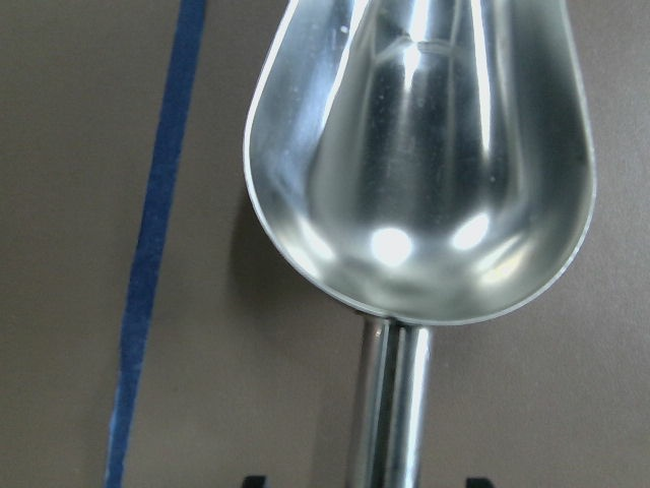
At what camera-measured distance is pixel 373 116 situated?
16.3cm

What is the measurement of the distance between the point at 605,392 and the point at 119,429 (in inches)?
6.88

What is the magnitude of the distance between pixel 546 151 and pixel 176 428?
0.501 ft

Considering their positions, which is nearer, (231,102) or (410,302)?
(410,302)

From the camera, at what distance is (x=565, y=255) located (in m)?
0.125

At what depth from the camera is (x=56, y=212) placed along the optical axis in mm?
167

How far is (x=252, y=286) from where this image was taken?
16.8cm

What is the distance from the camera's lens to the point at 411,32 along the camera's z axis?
0.167 metres

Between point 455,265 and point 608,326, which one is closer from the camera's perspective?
point 455,265

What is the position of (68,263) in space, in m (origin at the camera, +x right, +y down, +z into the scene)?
(-0.091, 0.008, 0.166)

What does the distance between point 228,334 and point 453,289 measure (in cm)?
8.0

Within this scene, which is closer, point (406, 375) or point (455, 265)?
point (406, 375)

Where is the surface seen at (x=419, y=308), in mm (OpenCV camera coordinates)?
(25, 18, 128)

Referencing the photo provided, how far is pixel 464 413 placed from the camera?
168 mm

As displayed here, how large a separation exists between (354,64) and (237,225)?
2.76 inches

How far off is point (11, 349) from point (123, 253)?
0.051m

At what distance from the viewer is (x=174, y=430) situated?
0.538ft

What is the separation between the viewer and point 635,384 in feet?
0.564

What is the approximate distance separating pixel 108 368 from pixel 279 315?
0.063 metres

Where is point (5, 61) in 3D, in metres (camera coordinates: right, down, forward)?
(-0.116, -0.065, 0.169)

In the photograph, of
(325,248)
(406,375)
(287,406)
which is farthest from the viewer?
(287,406)

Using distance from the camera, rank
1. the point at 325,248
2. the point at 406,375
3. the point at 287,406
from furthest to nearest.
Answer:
the point at 287,406 → the point at 325,248 → the point at 406,375

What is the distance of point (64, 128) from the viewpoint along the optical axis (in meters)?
0.168
